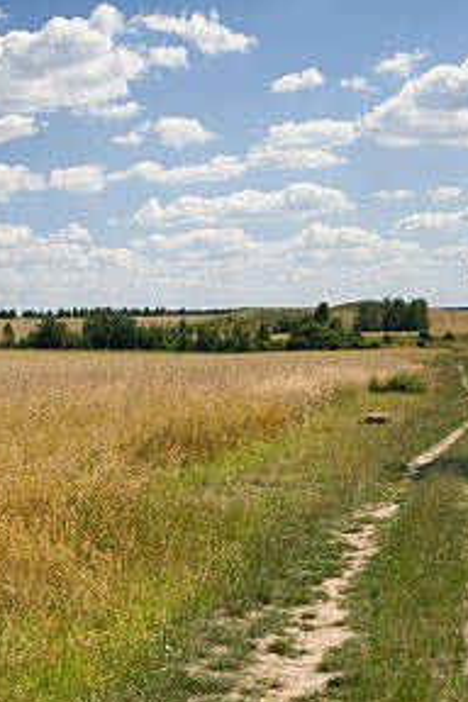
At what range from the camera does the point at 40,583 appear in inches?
335

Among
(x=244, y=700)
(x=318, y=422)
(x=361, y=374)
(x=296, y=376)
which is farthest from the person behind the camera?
(x=361, y=374)

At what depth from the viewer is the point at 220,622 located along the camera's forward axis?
8687 millimetres

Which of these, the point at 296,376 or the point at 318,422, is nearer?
the point at 318,422

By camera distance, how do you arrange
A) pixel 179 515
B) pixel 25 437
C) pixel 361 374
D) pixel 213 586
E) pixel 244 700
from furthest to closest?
pixel 361 374 → pixel 25 437 → pixel 179 515 → pixel 213 586 → pixel 244 700

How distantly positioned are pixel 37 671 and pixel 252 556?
13.9 ft

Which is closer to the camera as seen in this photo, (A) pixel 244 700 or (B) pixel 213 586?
(A) pixel 244 700

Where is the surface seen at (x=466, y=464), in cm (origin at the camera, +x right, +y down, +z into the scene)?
(483, 231, 1909)

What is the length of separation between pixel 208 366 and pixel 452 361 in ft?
135

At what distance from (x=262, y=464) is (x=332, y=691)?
1090cm

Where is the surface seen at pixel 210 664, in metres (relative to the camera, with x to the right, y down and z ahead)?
(-0.20, 2.54, 7.57)

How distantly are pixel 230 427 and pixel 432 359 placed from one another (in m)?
54.3

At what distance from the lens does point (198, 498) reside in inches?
508

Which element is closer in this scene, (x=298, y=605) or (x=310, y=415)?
(x=298, y=605)

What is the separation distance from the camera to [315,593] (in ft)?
31.9

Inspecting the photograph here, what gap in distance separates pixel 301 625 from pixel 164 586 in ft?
4.87

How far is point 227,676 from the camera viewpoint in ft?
24.1

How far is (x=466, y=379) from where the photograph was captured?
51.9 meters

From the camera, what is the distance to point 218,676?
7.31 meters

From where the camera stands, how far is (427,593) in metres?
9.46

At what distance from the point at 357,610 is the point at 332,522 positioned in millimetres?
4294

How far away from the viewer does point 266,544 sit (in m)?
11.4

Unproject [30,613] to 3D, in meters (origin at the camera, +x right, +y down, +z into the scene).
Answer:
(-1.78, 2.26, 7.93)
